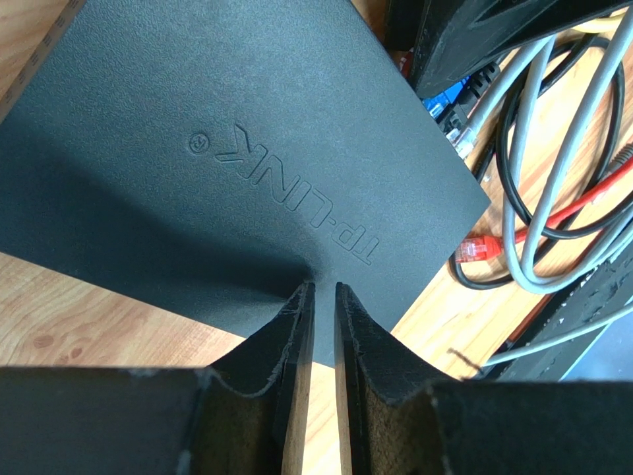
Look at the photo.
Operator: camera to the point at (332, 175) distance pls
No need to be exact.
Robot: 0.13 meters
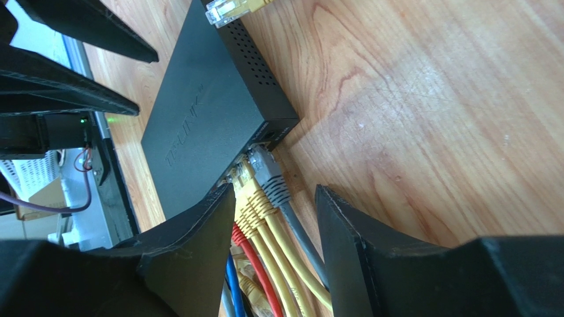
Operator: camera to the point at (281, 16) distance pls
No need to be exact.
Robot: 0.16 meters
